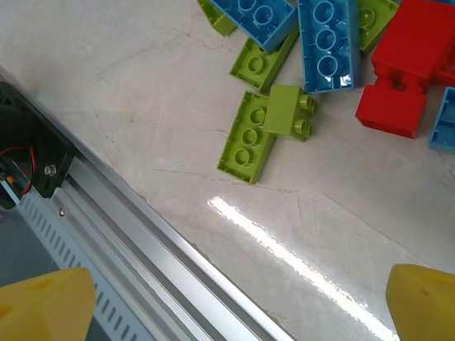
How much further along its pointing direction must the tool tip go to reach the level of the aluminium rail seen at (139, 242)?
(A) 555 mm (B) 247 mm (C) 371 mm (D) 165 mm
(D) 165 mm
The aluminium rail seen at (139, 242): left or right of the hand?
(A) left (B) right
(A) left
